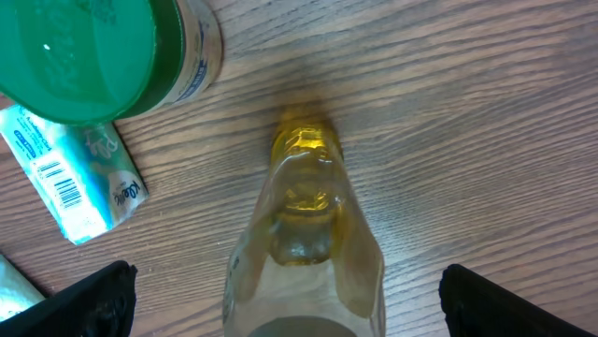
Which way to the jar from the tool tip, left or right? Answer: left
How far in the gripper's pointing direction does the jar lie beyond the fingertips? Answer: 0.034 m
